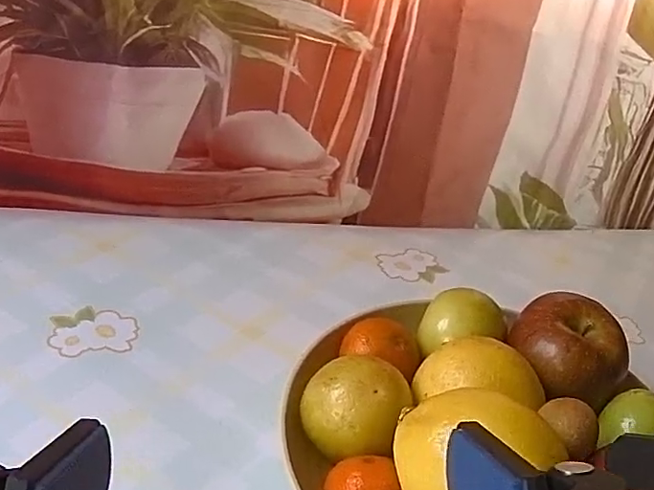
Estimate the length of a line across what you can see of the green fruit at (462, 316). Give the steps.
True size ≈ 4.1 cm
Opposite edges: (418, 326), (501, 309)
Size in the image = √((501 - 418)² + (326 - 309)²) = 85 px
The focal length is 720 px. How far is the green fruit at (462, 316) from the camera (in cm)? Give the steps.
Distance from the camera = focal length · true size / size in the image = 720 · 4.1 / 85 = 34.7 cm
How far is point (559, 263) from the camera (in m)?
0.472
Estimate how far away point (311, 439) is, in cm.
28.1
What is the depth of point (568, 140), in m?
0.594
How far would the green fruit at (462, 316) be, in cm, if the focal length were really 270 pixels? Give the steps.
Distance from the camera = focal length · true size / size in the image = 270 · 4.1 / 85 = 13.0 cm
